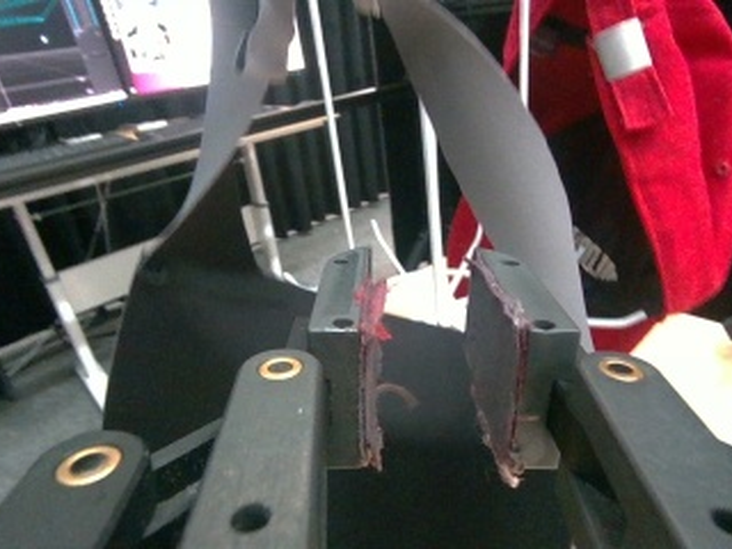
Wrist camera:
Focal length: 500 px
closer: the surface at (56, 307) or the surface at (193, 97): The surface at (56, 307).
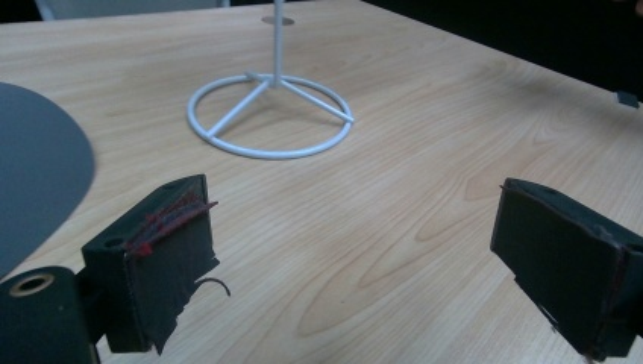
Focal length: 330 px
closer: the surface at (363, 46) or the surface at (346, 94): The surface at (346, 94).
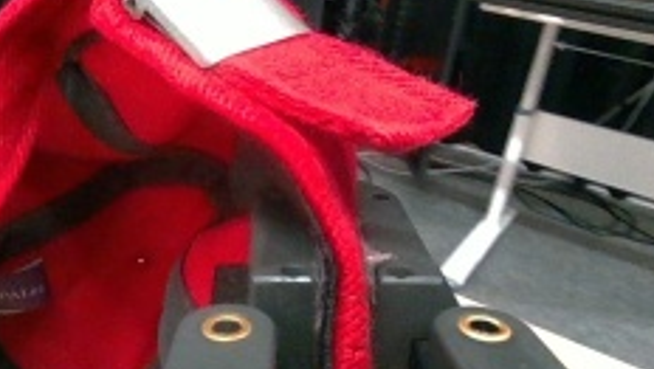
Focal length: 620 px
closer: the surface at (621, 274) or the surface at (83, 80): The surface at (83, 80).
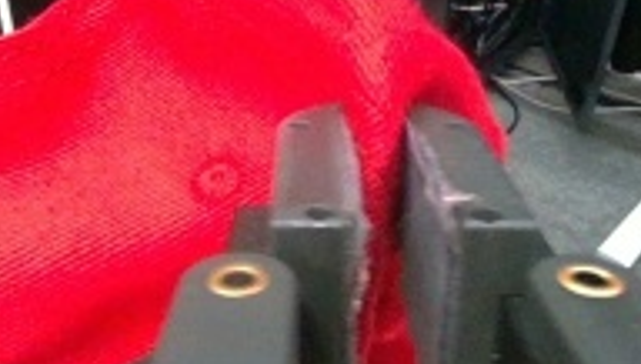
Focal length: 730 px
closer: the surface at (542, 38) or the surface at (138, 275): The surface at (138, 275).
